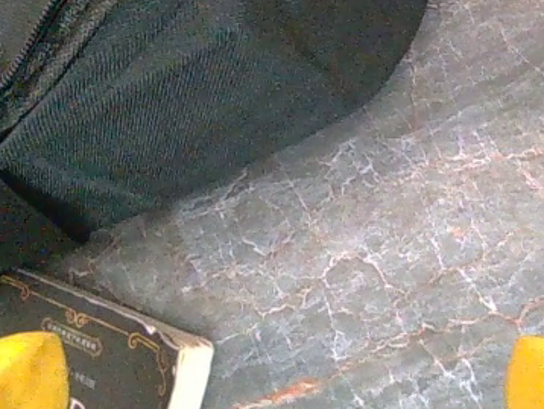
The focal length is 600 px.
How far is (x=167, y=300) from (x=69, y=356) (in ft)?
0.175

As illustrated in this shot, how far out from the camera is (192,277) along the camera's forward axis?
27.4 centimetres

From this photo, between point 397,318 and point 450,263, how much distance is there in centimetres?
3.0

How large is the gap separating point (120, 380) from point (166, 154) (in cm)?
10.7

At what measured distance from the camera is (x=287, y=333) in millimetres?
252

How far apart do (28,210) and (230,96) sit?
9.2cm

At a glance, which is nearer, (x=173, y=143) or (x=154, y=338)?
(x=173, y=143)

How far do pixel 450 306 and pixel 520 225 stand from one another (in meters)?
0.040

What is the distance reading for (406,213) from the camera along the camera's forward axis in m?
0.238

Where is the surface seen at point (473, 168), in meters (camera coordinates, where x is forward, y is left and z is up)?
(0.230, -0.079, 0.014)

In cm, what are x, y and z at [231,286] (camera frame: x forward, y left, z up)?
(26.6, 1.7, -3.5)

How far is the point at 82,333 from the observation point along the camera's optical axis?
28.2cm

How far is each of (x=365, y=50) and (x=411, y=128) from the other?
0.141 feet

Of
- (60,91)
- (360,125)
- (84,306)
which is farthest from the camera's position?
(84,306)

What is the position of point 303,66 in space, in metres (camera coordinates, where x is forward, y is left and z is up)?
(0.195, -0.010, 0.046)

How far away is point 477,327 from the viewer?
8.73 inches

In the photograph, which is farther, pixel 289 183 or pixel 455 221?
pixel 289 183

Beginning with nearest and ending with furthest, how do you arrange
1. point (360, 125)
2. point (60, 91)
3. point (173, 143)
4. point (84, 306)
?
point (60, 91)
point (173, 143)
point (360, 125)
point (84, 306)

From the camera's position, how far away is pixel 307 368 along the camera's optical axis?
0.246 m

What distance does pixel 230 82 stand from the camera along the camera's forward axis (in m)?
0.190

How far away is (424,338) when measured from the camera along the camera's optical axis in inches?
9.02

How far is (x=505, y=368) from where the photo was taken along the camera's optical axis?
216mm

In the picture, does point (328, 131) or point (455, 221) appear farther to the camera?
point (328, 131)
